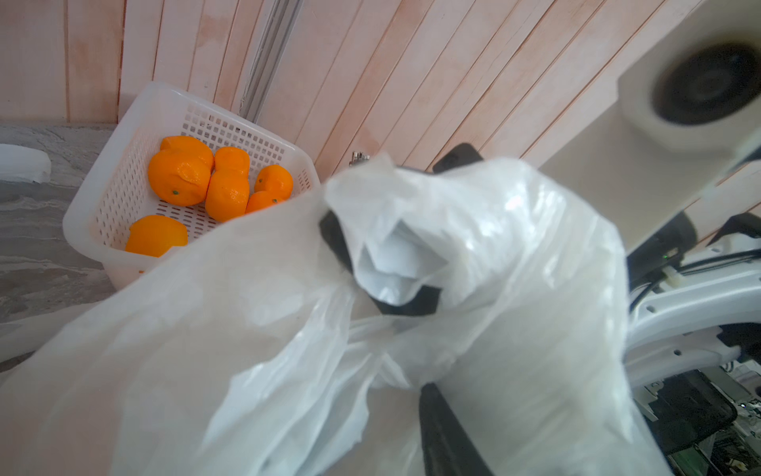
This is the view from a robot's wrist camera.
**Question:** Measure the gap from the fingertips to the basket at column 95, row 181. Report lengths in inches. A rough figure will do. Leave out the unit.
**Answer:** 12

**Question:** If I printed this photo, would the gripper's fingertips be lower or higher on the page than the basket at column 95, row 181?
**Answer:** lower

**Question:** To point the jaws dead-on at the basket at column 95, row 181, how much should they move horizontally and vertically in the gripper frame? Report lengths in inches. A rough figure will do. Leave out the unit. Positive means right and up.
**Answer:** (-10, 1)

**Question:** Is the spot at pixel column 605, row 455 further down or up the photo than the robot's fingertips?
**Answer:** down

